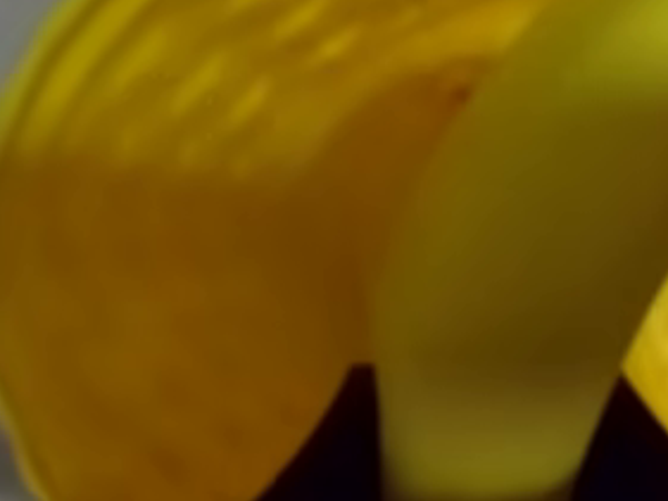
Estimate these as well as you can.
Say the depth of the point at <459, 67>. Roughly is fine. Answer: 9 inches
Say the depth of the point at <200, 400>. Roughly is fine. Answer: 8 inches
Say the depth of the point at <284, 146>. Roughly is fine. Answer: 9 inches
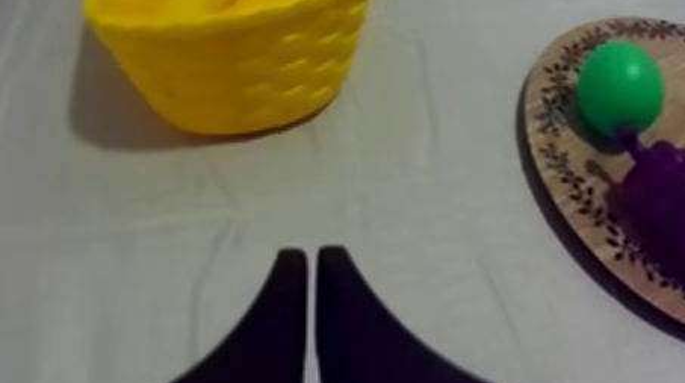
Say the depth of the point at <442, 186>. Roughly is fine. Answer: 15 inches
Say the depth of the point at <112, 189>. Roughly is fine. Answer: 15 inches
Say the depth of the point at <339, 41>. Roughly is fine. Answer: 15 inches
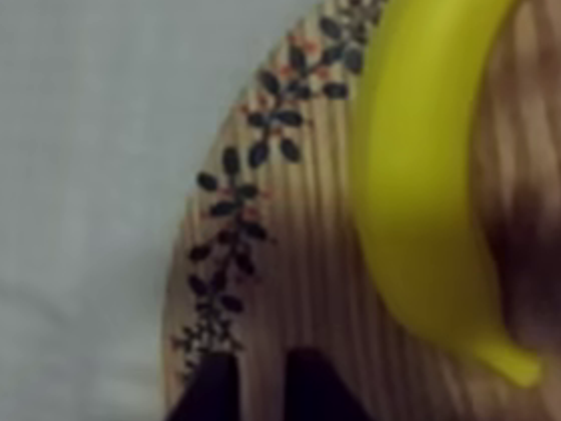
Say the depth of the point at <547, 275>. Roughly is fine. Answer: 9 inches
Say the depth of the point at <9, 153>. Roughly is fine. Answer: 12 inches
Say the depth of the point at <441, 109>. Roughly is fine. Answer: 8 inches
